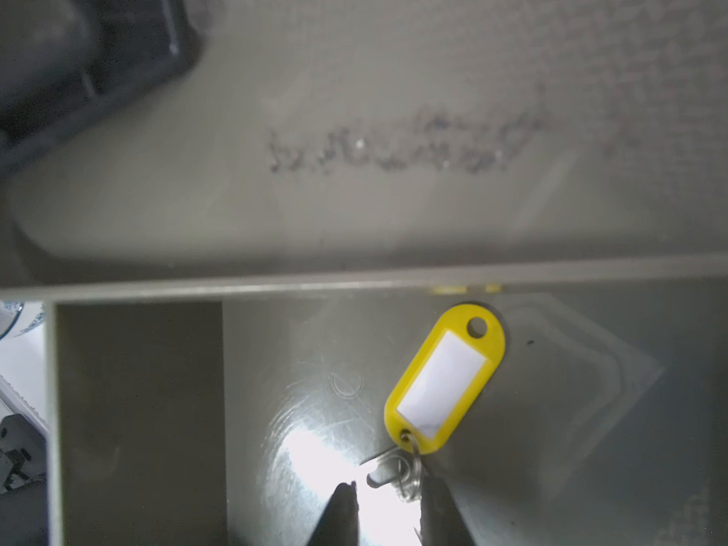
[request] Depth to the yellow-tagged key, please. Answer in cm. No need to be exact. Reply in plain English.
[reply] 11cm or so.
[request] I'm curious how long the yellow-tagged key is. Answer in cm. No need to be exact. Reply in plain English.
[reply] 5cm end to end.
